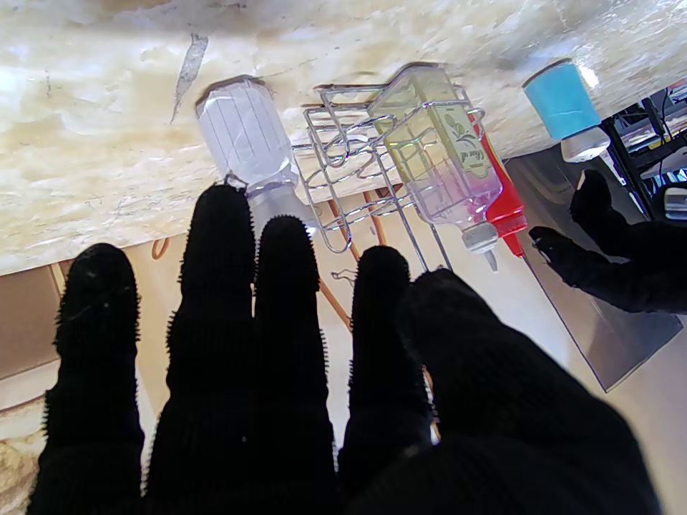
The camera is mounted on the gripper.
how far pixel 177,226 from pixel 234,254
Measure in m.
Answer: About 0.331m
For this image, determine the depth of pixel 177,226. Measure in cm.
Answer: About 38.6cm
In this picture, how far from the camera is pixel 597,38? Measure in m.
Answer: About 0.366m
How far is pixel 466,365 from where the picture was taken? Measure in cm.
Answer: About 7.1cm
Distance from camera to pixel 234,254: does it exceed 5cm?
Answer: Yes
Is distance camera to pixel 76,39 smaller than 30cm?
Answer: Yes
